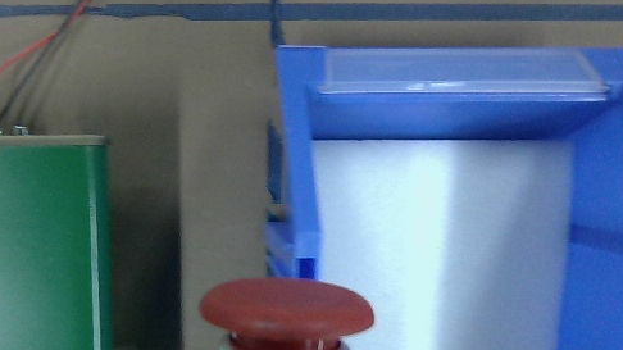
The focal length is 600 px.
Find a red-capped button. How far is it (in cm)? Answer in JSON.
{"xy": [294, 319], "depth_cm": 13.3}
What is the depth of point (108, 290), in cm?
33.6
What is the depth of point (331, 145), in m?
0.359
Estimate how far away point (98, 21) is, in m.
0.373
